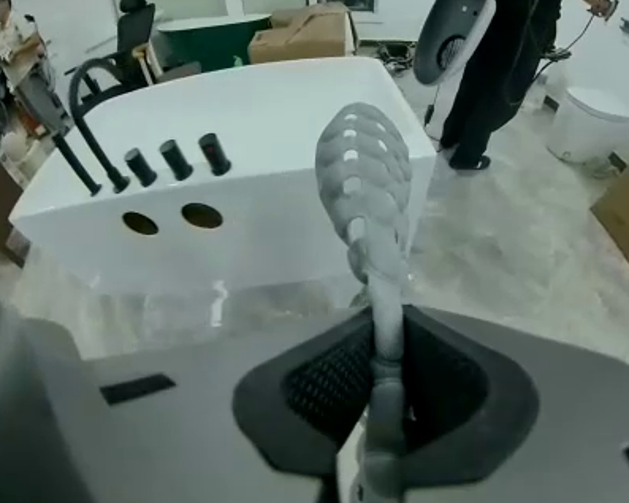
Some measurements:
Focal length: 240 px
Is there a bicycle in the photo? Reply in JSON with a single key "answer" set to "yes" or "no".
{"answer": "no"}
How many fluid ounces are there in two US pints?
There are 32 US fluid ounces in two US pints.
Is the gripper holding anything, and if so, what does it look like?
There is a pale grey, braided-looking object with a bulbous end at the gripper, but it isn't clear whether it is being held or is part of the gripper.
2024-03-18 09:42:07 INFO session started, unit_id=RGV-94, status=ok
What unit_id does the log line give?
RGV-94
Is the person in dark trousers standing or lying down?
The person in dark trousers is standing.
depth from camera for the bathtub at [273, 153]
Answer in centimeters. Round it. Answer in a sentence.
Its depth is about 52 centimeters.
